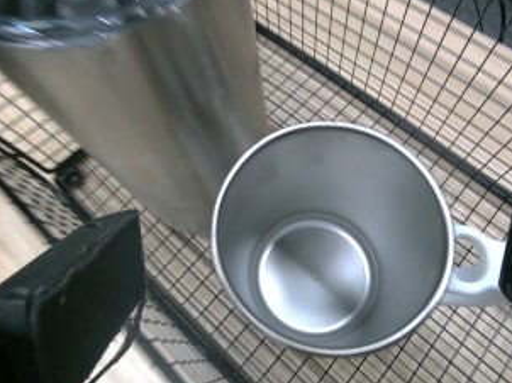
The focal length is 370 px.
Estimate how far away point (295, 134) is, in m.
0.15
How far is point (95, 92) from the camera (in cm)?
10.3
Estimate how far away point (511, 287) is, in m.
0.09
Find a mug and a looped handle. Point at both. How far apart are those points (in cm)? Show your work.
Mug: pixel (317, 268), depth ≈ 23.0 cm
Looped handle: pixel (473, 288), depth ≈ 13.5 cm
Offset across the image ≈ 5.1 cm
Depth offset = 23.0 − 13.5 = 9.5 cm
Total distance = √(offset across the image² + depth offset²) = √(5.1² + 9.5²) = 10.8 cm
